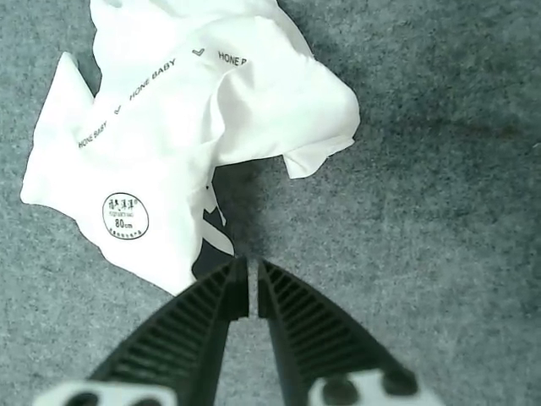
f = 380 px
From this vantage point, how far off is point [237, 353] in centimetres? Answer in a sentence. The estimated depth of point [237, 353] from the camera is 24.6 cm.
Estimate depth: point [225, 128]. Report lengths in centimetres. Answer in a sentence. The z-distance from the camera to point [225, 128] is 17.4 cm.
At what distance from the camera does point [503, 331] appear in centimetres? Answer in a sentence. The image puts point [503, 331] at a depth of 21.5 cm.
